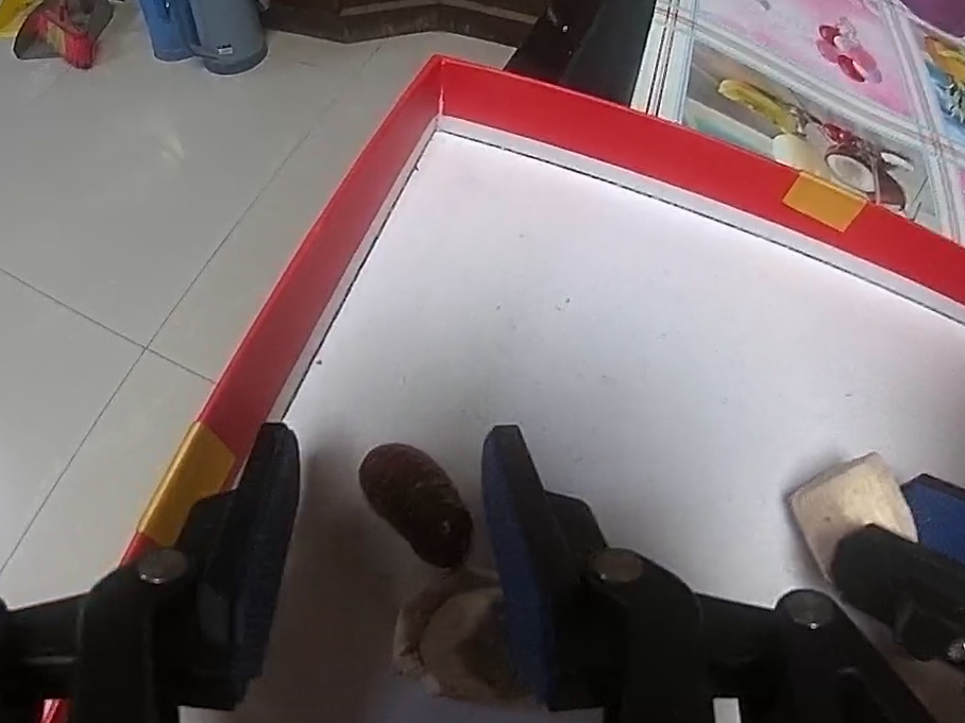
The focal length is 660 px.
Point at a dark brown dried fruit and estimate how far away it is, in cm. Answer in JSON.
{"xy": [405, 486], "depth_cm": 13.6}
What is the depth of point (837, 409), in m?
0.15
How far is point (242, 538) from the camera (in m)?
0.09
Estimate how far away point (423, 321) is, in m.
0.16
